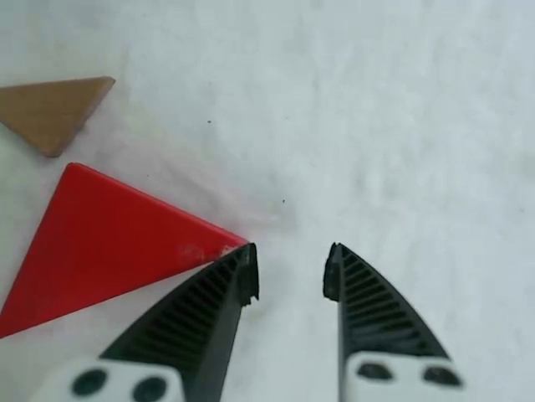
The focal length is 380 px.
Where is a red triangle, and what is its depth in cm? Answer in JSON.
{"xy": [109, 239], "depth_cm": 14.0}
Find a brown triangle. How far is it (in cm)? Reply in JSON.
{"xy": [45, 112], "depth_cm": 14.0}
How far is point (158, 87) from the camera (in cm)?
14.4
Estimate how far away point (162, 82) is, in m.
0.144
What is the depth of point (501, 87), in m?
0.156
